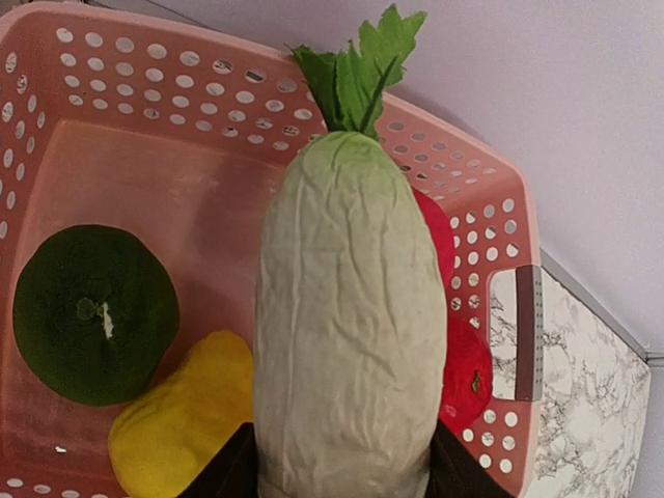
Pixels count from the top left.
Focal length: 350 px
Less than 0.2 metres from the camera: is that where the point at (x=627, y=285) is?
no
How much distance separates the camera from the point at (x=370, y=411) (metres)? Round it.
roughly 0.07 metres
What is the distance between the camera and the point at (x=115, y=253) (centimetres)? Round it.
roughly 11 centimetres
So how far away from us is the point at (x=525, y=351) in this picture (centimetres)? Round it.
roughly 18 centimetres
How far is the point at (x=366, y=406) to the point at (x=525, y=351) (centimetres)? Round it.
roughly 15 centimetres
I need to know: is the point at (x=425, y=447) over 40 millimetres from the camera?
yes
